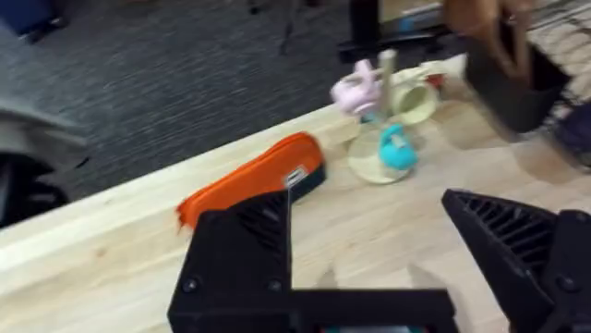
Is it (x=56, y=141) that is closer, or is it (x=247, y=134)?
(x=56, y=141)

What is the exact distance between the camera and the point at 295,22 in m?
2.24

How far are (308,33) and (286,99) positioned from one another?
21.90 inches

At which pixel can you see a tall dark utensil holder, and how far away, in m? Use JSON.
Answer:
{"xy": [519, 107], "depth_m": 0.446}

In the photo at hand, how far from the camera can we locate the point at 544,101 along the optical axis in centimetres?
42.2

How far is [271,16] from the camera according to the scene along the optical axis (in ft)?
7.68

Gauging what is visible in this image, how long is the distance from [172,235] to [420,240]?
1.268 feet

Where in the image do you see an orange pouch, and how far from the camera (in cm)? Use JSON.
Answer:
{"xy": [259, 176], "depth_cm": 47.8}

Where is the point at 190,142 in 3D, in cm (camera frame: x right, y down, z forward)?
(-56.6, -14.9, 186.4)

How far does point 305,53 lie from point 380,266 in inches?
71.18

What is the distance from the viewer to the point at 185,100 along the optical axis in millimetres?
2066

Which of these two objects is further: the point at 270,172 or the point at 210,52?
the point at 210,52

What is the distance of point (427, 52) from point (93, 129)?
6.649ft

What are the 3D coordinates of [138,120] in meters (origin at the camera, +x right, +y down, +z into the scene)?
(-0.942, -0.300, 2.059)

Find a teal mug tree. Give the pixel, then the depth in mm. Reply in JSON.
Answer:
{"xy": [383, 147], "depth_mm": 467}

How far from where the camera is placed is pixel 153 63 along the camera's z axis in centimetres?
235.0

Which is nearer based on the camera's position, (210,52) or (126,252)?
(126,252)

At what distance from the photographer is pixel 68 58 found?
2.63 m

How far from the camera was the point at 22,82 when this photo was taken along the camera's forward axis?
2.56 meters

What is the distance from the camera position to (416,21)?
183.8 centimetres
